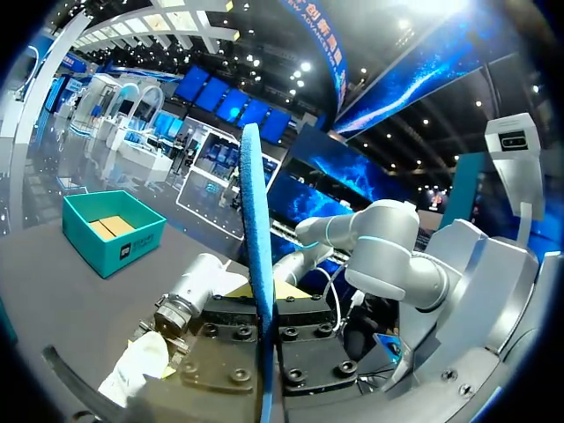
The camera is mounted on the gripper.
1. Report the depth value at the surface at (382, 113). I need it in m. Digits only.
3.71
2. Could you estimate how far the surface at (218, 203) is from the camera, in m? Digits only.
5.48
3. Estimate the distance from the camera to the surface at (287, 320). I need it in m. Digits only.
0.08
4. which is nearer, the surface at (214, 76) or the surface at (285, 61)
surface at (285, 61)
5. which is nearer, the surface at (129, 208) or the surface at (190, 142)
surface at (129, 208)
